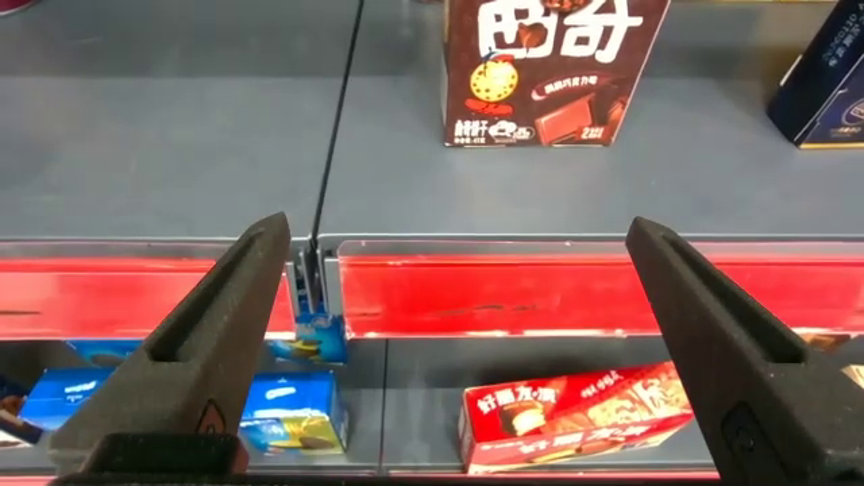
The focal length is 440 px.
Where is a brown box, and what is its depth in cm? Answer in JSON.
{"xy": [544, 56], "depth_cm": 19.4}
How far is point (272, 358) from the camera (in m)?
0.535
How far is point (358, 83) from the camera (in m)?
0.271
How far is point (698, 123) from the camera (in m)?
0.248
